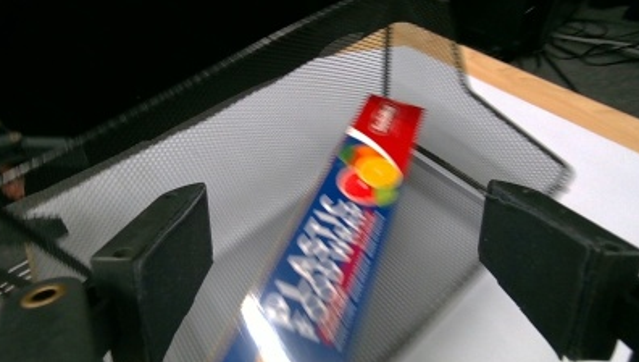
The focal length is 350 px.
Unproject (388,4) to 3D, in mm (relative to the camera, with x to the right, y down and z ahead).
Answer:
(53, -138, 271)

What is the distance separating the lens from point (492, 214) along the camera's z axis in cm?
9.2

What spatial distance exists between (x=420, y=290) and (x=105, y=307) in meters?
0.246

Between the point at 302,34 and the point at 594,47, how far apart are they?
75.30 inches

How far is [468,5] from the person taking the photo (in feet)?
4.780

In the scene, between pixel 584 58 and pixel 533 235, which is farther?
pixel 584 58

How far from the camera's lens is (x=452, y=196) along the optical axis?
12.75 inches

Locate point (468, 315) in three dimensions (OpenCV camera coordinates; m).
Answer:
(0.110, 0.099, 0.260)

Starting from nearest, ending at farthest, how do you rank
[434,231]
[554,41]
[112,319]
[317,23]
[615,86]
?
[112,319]
[317,23]
[434,231]
[615,86]
[554,41]

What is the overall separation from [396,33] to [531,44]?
1.509 metres

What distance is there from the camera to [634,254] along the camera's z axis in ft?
0.207

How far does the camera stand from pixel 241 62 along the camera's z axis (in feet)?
0.745

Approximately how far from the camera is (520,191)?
8.9 cm

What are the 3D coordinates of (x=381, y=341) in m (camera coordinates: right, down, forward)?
(0.043, 0.112, 0.246)

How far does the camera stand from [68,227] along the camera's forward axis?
0.226 metres

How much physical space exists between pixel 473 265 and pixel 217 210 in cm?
23.8

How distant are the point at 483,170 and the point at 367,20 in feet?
0.520

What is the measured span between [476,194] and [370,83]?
0.141 meters

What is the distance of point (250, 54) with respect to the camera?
8.95 inches

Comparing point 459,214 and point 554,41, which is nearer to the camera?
point 459,214

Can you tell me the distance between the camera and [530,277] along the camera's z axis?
0.263 ft

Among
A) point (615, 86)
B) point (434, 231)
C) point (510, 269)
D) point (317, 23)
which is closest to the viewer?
point (510, 269)

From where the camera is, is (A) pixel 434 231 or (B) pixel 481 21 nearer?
(A) pixel 434 231
